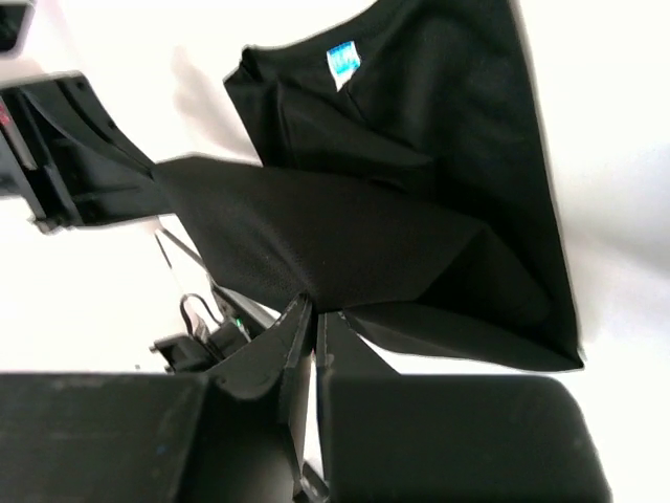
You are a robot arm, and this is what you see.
Estimate, in the real 3D scene, the distance from the spot at [88, 300] to the spot at [572, 62].
~884 mm
Guess how far the spot at [4, 205] is from the lens.
~658 mm
ok so the spot at [572, 62] and the spot at [447, 37], which one is further away from the camera in this shot
the spot at [447, 37]
The spot at [321, 169] to the spot at [447, 37], how far?
~131 mm
How far back from the lens is the spot at [321, 169]?
~288 mm
